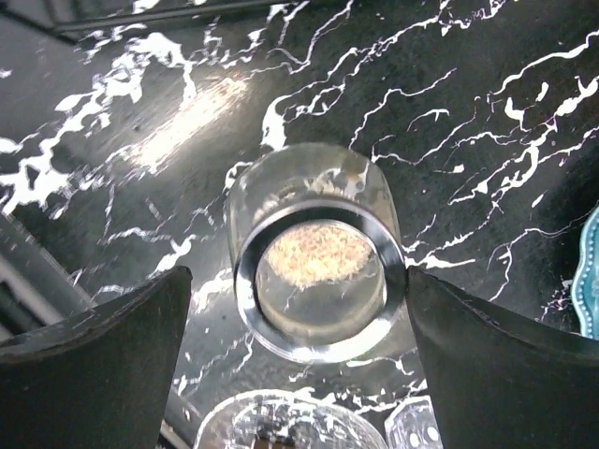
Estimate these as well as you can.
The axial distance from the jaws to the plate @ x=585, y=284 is 4.0 centimeters.
